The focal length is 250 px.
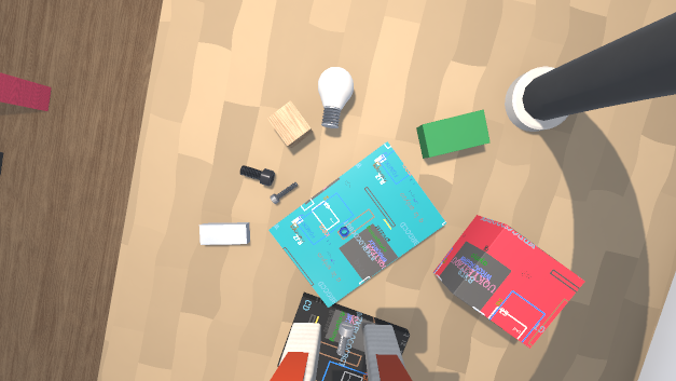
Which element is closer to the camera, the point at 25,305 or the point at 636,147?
the point at 636,147

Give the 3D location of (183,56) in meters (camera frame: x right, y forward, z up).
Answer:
(-0.235, 0.386, 0.204)

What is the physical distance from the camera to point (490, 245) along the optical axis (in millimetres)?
328

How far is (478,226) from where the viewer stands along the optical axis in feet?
1.23

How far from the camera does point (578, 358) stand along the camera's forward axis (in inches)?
16.22

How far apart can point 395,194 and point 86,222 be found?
1.59 m

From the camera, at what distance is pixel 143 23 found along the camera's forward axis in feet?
3.85

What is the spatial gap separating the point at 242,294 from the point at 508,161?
0.47 metres

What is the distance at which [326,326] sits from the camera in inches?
15.67

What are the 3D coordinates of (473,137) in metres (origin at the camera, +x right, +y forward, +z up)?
(0.195, 0.359, 0.075)

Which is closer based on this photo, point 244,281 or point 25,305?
point 244,281

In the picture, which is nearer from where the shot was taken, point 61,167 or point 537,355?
point 537,355

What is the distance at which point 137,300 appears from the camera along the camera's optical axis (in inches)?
16.39

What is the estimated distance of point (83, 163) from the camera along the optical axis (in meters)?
1.23

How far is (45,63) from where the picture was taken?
119.3cm

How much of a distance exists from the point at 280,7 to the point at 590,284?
2.130 feet

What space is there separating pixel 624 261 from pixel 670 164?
6.42 inches
